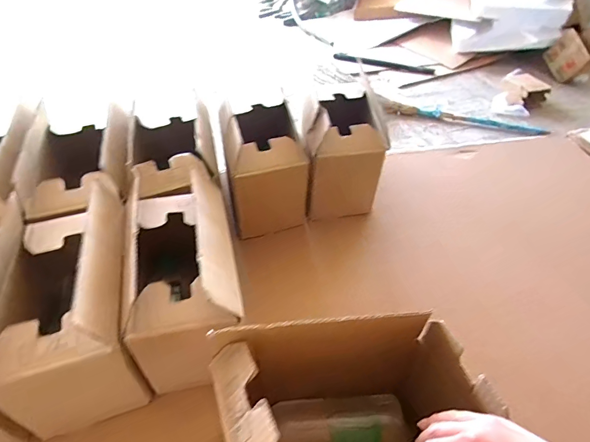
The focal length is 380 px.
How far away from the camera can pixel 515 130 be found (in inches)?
99.31

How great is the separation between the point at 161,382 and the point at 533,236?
3.374 ft

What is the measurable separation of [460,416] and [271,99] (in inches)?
90.39

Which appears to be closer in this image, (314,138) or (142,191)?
(142,191)

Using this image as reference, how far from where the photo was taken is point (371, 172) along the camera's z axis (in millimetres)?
697

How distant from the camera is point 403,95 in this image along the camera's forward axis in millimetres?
2726

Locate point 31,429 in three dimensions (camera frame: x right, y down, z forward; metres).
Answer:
(-0.325, 0.257, 0.474)

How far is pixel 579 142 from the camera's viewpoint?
95.4 centimetres

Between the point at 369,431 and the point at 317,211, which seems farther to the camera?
the point at 317,211

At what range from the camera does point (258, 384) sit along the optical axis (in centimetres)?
48.7

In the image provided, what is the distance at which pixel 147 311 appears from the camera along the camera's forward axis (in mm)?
440

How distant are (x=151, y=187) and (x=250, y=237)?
21.0cm

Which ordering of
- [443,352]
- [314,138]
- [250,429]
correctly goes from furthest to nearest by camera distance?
[314,138]
[443,352]
[250,429]

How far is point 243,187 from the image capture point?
2.263ft

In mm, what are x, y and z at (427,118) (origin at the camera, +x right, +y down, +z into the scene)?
(875, -680, 2536)

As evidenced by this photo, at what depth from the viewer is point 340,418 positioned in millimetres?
481

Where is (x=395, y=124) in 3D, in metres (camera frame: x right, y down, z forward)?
(0.606, -0.580, 2.314)

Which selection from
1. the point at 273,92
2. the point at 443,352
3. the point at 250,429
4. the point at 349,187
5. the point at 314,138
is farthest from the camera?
the point at 273,92

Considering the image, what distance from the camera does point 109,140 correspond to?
22.02 inches

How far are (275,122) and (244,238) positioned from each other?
232mm

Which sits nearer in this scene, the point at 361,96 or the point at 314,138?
the point at 314,138

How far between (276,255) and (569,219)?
30.96 inches

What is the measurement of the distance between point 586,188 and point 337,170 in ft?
2.18
